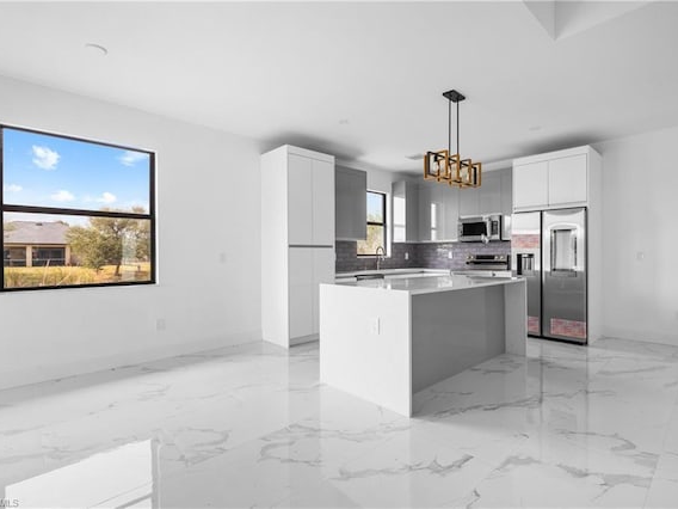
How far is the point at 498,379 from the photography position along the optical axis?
3395mm

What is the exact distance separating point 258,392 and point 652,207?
4.95 meters

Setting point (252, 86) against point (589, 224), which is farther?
point (589, 224)

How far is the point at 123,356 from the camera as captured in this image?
394cm

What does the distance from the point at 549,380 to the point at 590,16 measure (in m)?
2.73

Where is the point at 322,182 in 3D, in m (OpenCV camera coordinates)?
(-0.20, -0.91, 5.06)

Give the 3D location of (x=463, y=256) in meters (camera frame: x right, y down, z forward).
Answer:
(2.13, 0.03, 6.76)

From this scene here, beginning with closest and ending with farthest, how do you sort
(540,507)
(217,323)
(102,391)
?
(540,507)
(102,391)
(217,323)

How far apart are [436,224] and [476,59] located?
4.04 meters

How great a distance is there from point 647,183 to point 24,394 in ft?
21.9

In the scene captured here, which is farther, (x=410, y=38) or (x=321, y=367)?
(x=321, y=367)

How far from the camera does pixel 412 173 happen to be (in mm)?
7118

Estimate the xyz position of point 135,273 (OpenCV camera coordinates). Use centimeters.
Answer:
(-209, 19, 416)

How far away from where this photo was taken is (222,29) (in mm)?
2591

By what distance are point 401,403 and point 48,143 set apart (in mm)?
3736

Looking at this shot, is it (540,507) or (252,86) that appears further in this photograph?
(252,86)

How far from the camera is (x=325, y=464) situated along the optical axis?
6.77ft

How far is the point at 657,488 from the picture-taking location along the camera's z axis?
182cm

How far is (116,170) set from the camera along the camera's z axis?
13.2 ft

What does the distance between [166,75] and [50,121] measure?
46.8 inches

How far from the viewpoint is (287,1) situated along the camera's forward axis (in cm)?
230

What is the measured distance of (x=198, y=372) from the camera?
12.2ft

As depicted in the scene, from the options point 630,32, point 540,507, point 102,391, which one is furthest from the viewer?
point 102,391
